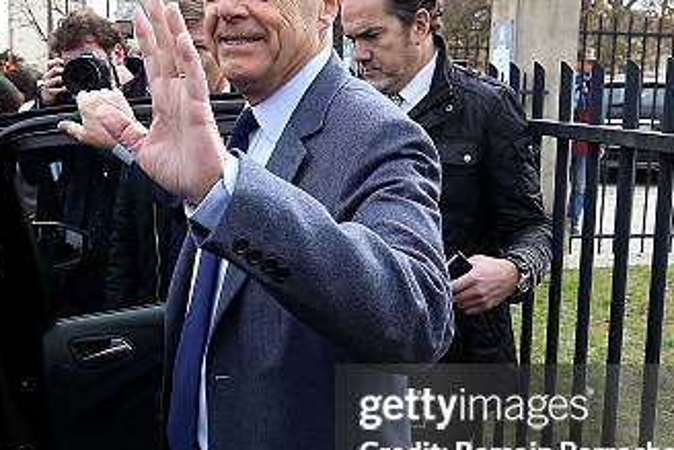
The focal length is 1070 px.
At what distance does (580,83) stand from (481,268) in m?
5.29

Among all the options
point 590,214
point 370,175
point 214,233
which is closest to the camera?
point 214,233

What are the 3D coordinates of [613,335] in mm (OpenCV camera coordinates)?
(623, 254, 2501)

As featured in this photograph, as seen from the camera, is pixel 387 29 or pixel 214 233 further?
pixel 387 29

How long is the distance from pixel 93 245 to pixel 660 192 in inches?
59.1

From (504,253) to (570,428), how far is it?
0.48 meters

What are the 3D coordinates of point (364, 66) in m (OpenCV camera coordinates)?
(0.07, -0.43, 2.97)

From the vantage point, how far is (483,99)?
9.49ft

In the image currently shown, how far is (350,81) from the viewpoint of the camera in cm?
178

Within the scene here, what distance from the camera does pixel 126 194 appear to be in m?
2.92

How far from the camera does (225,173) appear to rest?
4.51 feet

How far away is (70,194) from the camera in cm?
297

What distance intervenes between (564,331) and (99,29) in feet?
12.1

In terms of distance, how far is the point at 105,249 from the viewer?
2912mm

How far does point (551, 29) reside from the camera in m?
9.06

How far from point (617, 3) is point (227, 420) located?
24.7m

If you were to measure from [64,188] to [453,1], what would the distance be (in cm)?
2454

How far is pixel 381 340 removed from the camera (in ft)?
4.69

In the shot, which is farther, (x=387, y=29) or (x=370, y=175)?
(x=387, y=29)

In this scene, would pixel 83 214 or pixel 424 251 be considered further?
pixel 83 214

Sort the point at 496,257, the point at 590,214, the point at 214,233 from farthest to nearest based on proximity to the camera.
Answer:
the point at 496,257, the point at 590,214, the point at 214,233

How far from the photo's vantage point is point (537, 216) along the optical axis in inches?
113

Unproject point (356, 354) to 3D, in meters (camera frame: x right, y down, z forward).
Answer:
(0.03, 0.18, 1.50)
